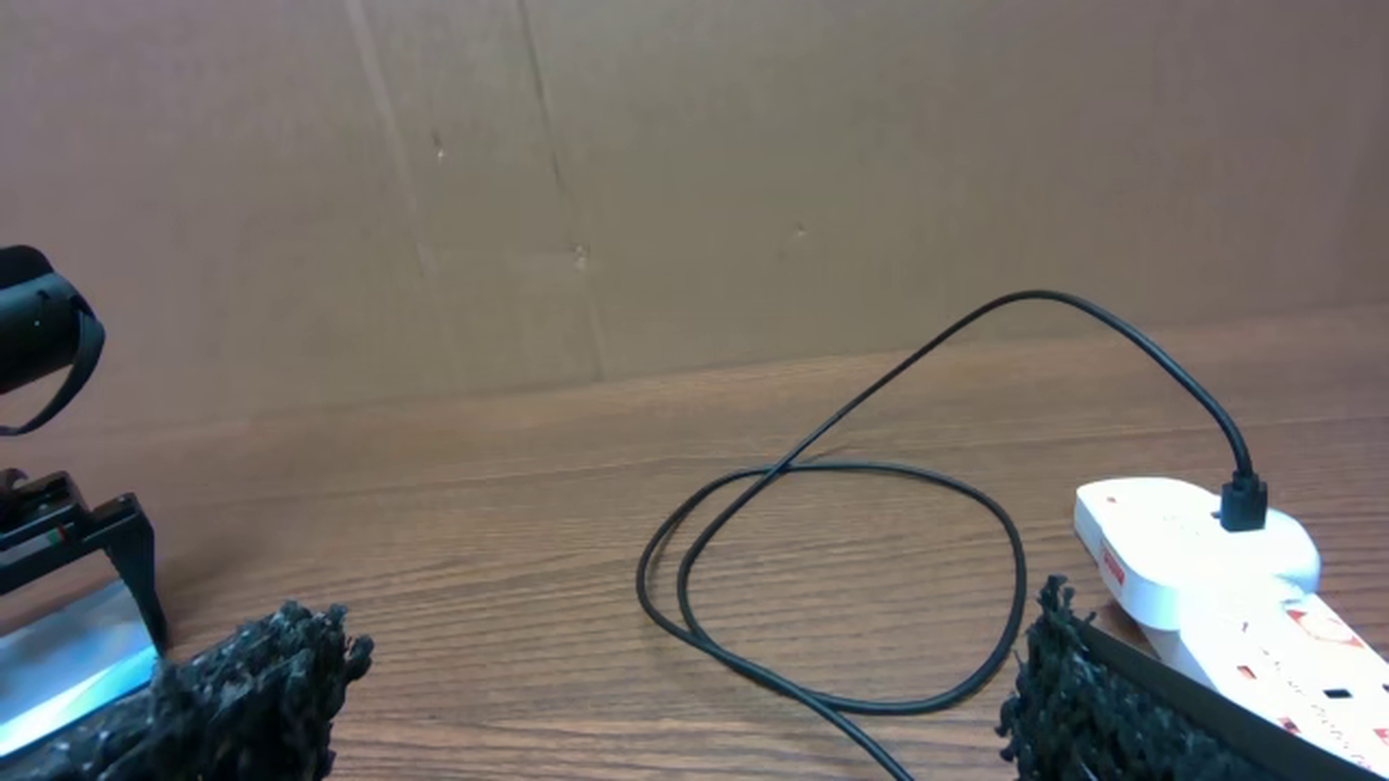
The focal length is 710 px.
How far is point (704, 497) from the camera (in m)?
0.457
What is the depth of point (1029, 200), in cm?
55.5
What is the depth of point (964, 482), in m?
0.425
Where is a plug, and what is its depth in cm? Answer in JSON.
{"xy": [1246, 489], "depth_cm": 26.4}
